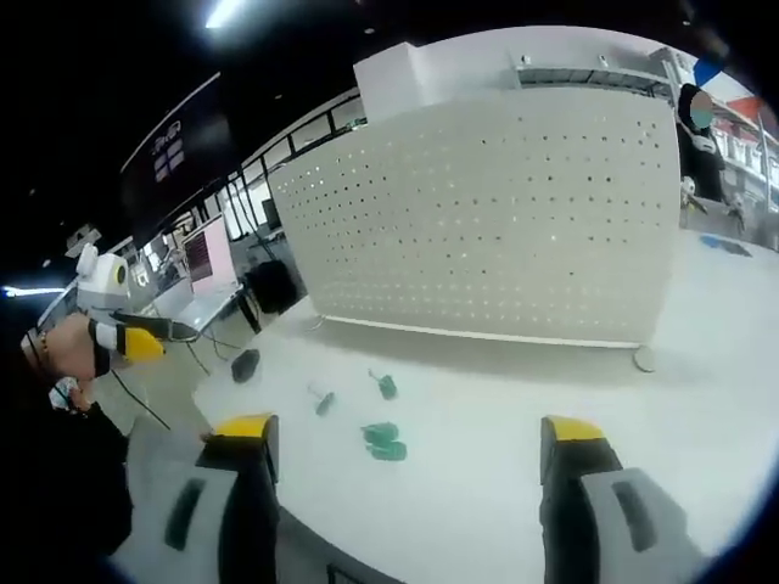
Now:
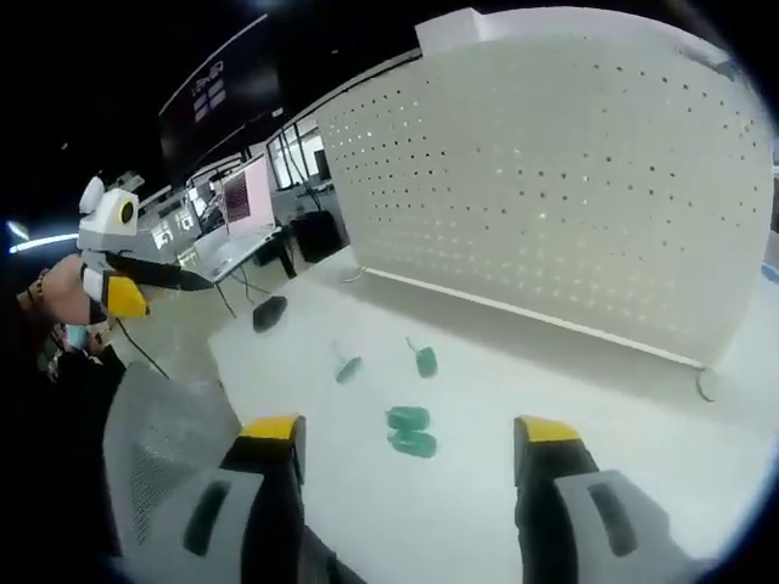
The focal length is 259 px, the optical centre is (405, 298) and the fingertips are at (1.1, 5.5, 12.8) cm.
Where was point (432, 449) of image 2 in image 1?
[404, 454]
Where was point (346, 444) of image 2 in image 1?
[332, 461]
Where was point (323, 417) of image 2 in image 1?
[310, 444]
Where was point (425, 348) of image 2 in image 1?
[384, 376]
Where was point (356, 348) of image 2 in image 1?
[328, 385]
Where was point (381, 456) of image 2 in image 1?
[363, 465]
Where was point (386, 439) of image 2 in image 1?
[364, 449]
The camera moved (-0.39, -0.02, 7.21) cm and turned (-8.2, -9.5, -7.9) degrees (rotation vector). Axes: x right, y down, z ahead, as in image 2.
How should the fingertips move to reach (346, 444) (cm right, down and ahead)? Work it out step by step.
Same point in image 1: (332, 461)
Lens distortion: too large to triangulate
Estimated depth ≈ 24.0 cm
Right of the camera ≈ -6.4 cm
Down from the camera ≈ 15.7 cm
Offset = (right, down, depth) - fingertips = (-6.4, 15.7, 24.0) - (1.1, 5.5, 12.8) = (-7.5, 10.2, 11.2) cm
Is that point where the fingertips would close? no
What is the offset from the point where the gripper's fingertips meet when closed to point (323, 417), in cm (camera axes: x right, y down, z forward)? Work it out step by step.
Same point in image 1: (310, 444)
Lens distortion: too large to triangulate
Estimated depth ≈ 27.4 cm
Right of the camera ≈ -9.9 cm
Down from the camera ≈ 14.3 cm
Offset = (right, down, depth) - fingertips = (-9.9, 14.3, 27.4) - (1.1, 5.5, 12.8) = (-11.0, 8.8, 14.6) cm
Is that point where the fingertips would close? no
